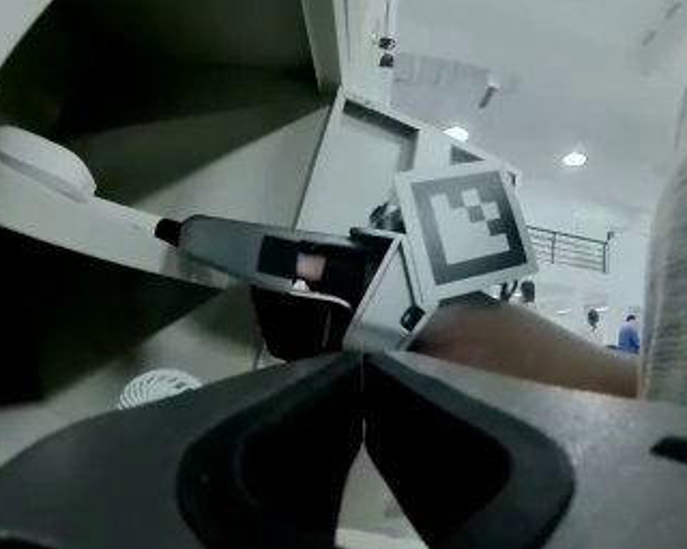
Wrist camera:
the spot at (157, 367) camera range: 293 millimetres
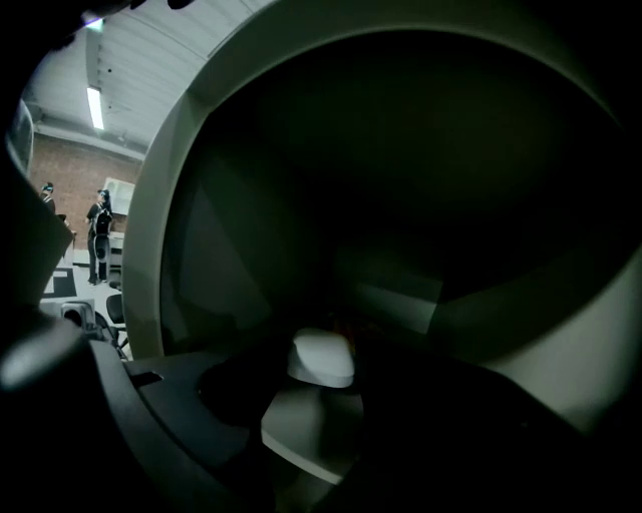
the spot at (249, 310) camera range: 188 millimetres
